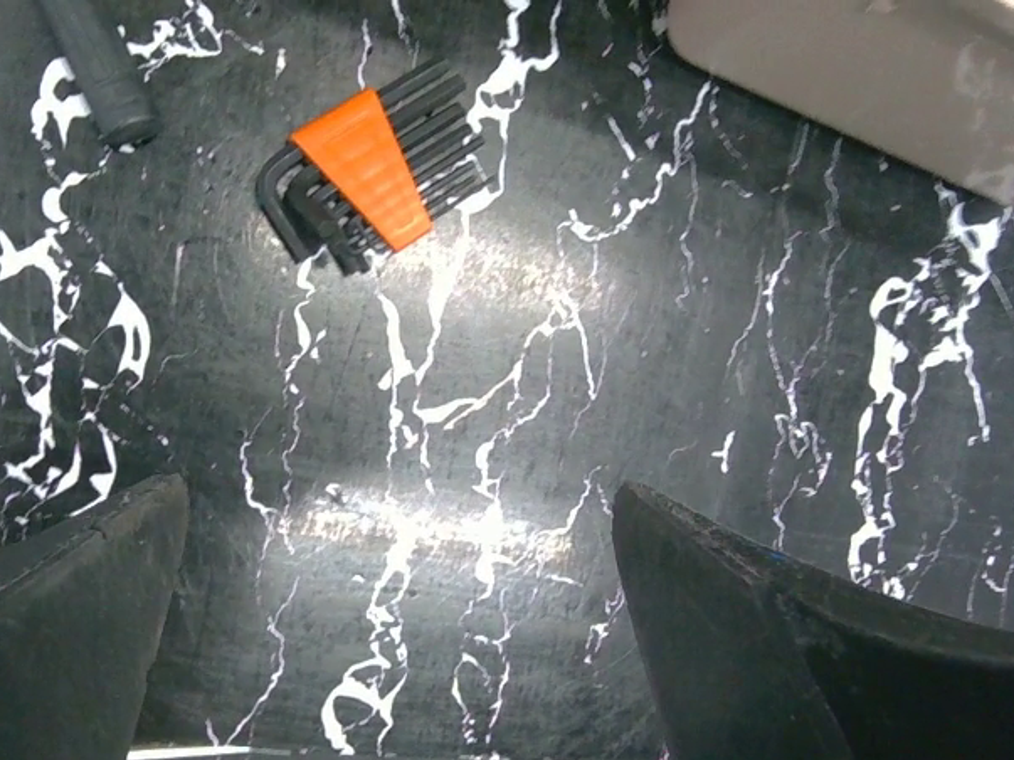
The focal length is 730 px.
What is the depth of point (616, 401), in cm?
27.5
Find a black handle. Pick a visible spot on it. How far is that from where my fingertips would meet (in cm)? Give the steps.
Where the fingertips would meet: at (395, 497), depth ~ 14.9 cm
Black handle: at (96, 51), depth ~ 21.0 cm
Forward = object depth - fingertip depth = 21.0 - 14.9 = 6.1 cm
Right of the fingertips ~ -8.8 cm
Down from the fingertips ~ -12.3 cm
Straight-line distance = sqrt(forward**2 + right**2 + down**2) = sqrt(6.1**2 + (-8.8)**2 + (-12.3)**2) = 16.3 cm
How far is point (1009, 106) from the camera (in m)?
0.229
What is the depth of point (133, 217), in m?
0.229
